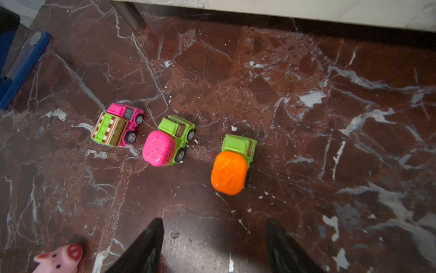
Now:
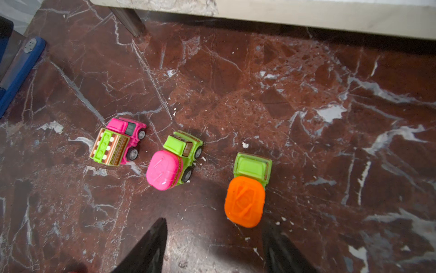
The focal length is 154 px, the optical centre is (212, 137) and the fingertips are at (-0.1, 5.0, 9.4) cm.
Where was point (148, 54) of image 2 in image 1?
[147, 46]
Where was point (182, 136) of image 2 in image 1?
[176, 119]
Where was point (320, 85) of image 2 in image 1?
[304, 73]
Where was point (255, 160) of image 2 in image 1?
[240, 138]
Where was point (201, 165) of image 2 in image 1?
[193, 147]
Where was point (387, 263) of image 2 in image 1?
[355, 229]
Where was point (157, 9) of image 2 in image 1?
[154, 2]
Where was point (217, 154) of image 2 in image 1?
[208, 137]
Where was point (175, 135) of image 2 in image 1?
[169, 117]
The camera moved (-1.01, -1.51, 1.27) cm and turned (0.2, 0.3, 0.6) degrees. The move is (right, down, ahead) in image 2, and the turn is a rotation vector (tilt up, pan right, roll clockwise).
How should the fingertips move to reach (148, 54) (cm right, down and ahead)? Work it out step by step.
Same point in image 1: (147, 46)
Lens distortion: small
With the camera's turn undone = (147, 46) rotated by (-0.2, -0.3, -0.6) degrees = (145, 47)
Parallax in y = 47 - 54 = -7 px, too small to triangulate
Depth ~ 20.8 cm
Right of the camera ~ -8.6 cm
Down from the camera ~ -10.5 cm
From the fingertips = (right, down, depth) - fingertips = (-8.6, -10.5, 20.8) - (-0.1, 5.0, 9.4) = (-8.5, -15.5, 11.4) cm
Between the fingers? no
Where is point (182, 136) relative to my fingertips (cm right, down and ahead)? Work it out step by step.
Same point in image 1: (176, 119)
Lens distortion: small, but non-square pixels can throw off triangulation
Depth ~ 14.5 cm
Right of the camera = (x - centre x) * depth / focal length = (182 - 212) * 14.5 / 154 = -2.8 cm
Down from the camera = (y - centre y) * depth / focal length = (136 - 137) * 14.5 / 154 = -0.1 cm
From the fingertips = (right, down, depth) - fingertips = (-2.8, -0.1, 14.5) - (-0.1, 5.0, 9.4) = (-2.7, -5.1, 5.1) cm
Between the fingers? no
